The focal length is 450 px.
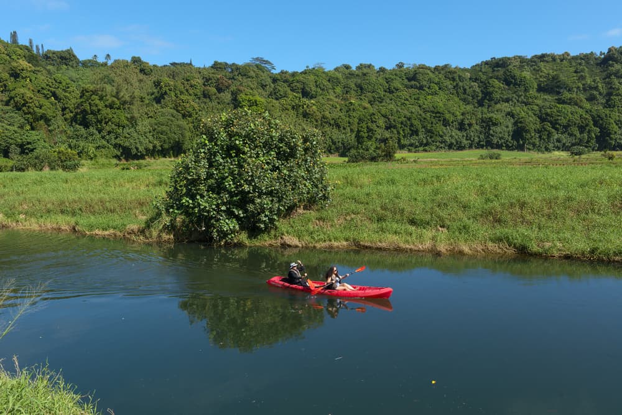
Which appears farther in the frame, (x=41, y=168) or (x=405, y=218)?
(x=41, y=168)

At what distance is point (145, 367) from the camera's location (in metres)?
9.84

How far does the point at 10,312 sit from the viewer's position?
1292 cm

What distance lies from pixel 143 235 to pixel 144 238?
359 millimetres

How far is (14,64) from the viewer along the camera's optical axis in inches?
2872

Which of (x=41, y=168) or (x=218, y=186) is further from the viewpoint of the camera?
(x=41, y=168)

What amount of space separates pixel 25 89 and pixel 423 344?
7365 cm

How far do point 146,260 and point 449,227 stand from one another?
1385 centimetres

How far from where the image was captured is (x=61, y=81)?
74188mm

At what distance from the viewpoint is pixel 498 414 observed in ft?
26.6

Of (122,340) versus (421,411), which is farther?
(122,340)

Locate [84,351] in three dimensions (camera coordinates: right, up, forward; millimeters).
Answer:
(-5359, -3406, 10648)

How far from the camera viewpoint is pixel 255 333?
467 inches

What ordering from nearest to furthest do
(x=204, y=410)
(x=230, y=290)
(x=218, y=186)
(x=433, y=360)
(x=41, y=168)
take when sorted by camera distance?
(x=204, y=410) → (x=433, y=360) → (x=230, y=290) → (x=218, y=186) → (x=41, y=168)

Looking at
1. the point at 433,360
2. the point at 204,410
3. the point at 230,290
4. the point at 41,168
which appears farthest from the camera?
the point at 41,168

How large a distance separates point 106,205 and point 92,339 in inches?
734

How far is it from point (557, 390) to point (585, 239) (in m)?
12.2

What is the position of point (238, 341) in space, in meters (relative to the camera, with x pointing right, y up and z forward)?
(-1.83, -3.38, 11.37)

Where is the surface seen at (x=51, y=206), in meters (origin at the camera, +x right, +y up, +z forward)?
(-16.65, 0.08, 28.81)

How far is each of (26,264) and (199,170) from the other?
8027mm

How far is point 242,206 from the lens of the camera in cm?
2194

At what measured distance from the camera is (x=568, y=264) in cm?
1797

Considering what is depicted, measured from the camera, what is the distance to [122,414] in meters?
8.01
